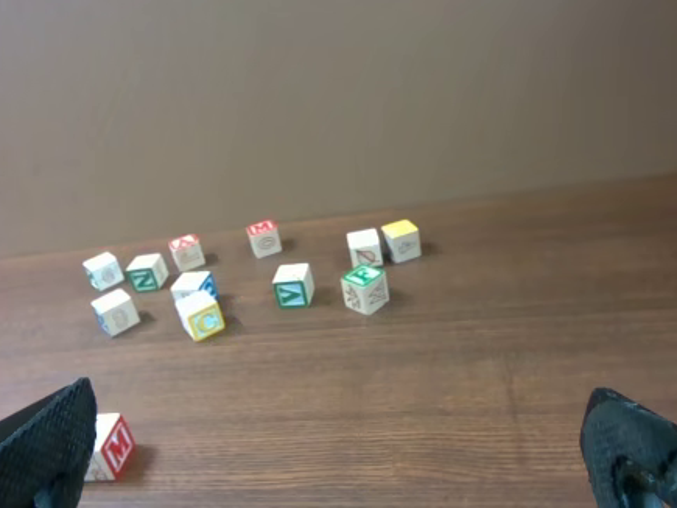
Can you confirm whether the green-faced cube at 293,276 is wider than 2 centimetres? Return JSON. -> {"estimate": true}
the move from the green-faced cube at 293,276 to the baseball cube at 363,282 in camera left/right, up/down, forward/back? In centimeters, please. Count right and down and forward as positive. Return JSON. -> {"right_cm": 6.2, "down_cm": 0.2, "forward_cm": -3.5}
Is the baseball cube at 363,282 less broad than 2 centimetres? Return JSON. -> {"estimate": false}
